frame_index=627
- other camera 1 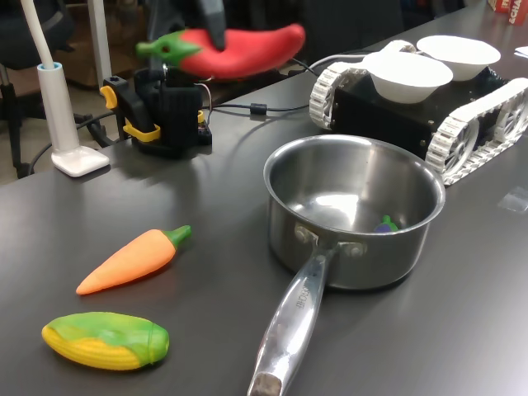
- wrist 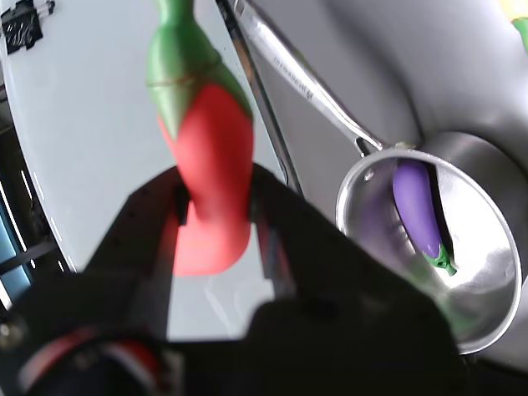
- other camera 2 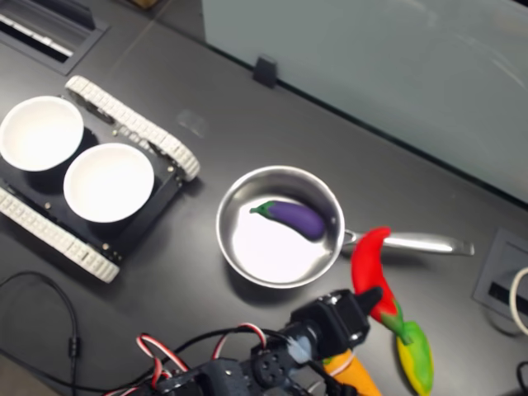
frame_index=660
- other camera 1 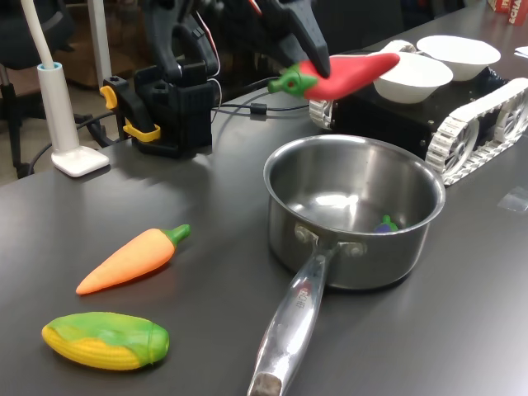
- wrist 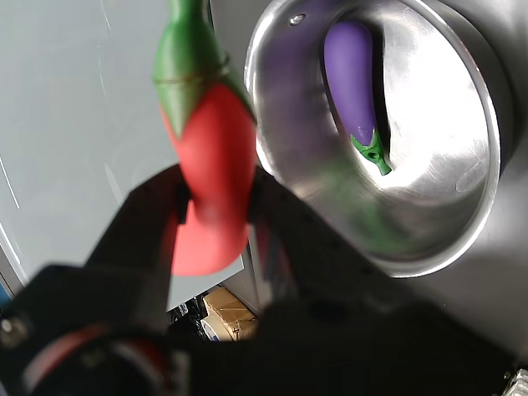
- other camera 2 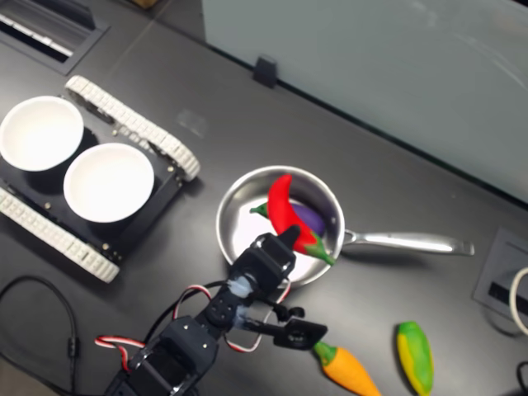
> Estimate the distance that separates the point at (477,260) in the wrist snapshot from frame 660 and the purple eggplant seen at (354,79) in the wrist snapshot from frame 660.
~20.1 cm
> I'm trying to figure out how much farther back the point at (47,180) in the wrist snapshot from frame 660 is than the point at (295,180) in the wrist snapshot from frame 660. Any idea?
About 6.2 cm.
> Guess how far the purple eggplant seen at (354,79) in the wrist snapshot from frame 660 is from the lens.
That's 28.1 cm.
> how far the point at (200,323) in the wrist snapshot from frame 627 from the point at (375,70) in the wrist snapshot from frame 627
approx 42.6 cm
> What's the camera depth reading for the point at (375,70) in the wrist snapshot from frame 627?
I'd say 36.1 cm.
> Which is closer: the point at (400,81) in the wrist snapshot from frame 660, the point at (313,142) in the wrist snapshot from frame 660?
Closer: the point at (400,81) in the wrist snapshot from frame 660
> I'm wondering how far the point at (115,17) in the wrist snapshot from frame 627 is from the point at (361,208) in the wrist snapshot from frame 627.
My estimate is 44.7 cm.
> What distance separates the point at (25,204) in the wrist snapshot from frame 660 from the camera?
The depth is 36.8 cm.
